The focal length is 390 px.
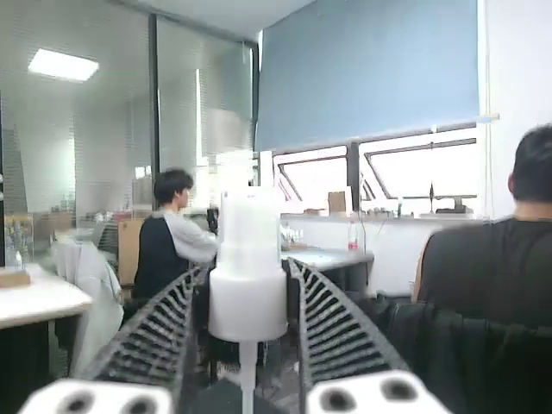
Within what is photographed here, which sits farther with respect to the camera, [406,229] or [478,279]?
[406,229]

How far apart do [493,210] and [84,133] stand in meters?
2.625

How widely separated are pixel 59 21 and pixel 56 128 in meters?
0.715

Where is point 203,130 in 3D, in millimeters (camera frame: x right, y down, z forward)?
(-683, -654, 3318)

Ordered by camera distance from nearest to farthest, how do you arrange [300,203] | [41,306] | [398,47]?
[41,306]
[398,47]
[300,203]

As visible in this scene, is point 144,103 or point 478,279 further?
point 144,103

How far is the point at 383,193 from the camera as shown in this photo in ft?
8.925

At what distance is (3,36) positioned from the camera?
2370 mm

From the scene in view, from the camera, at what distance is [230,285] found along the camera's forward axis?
12.3 centimetres

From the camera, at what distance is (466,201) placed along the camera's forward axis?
2.283 m

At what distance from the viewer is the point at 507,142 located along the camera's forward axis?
2.070m

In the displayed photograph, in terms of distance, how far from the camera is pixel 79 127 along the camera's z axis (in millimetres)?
2657

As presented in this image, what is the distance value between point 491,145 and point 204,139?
2177 mm

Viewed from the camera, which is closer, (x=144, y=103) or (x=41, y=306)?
(x=41, y=306)

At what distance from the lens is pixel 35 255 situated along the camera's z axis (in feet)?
8.060

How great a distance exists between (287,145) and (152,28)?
137.3cm

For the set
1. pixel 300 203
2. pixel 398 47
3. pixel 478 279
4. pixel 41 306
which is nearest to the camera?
pixel 478 279

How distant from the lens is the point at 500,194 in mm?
2120

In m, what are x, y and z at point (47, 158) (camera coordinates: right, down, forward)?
(-1.524, -0.317, 2.520)

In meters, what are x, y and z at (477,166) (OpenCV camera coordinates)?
(1.106, -0.235, 2.223)

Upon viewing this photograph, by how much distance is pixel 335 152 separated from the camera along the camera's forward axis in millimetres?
3010

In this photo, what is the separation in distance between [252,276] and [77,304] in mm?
1543

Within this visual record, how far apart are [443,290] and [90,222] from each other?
8.298ft
